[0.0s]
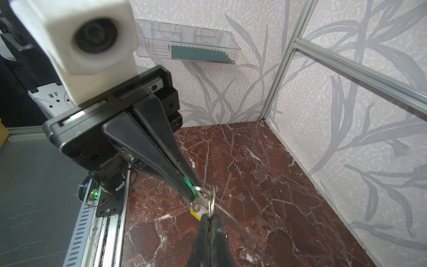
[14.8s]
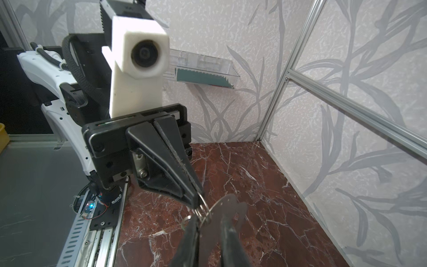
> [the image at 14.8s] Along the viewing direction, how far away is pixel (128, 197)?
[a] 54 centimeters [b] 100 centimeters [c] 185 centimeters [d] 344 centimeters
[a]
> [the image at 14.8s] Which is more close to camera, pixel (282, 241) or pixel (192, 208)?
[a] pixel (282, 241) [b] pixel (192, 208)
[b]
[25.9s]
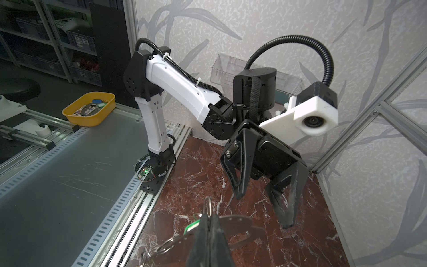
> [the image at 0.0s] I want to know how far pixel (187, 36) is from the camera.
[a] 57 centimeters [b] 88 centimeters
[a]
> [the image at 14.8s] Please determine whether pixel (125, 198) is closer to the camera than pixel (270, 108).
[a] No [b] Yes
[b]
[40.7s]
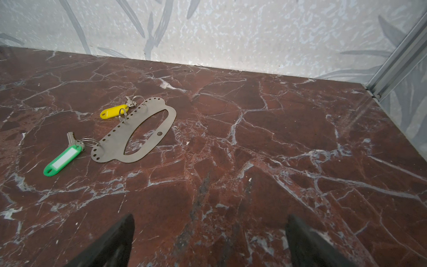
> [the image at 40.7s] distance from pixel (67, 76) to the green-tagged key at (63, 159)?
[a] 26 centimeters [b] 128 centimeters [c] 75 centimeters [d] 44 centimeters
[a]
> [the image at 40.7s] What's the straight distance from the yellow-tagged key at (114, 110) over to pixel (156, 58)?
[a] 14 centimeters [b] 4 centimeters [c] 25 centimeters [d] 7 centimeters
[c]
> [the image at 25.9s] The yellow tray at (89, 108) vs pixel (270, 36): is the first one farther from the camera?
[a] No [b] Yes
[b]
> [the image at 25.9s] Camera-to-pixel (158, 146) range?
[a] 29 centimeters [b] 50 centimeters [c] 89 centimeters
[b]
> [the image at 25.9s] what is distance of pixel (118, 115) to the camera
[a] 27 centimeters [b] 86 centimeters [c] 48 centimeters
[b]
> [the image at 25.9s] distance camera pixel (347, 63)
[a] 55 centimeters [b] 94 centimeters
[a]
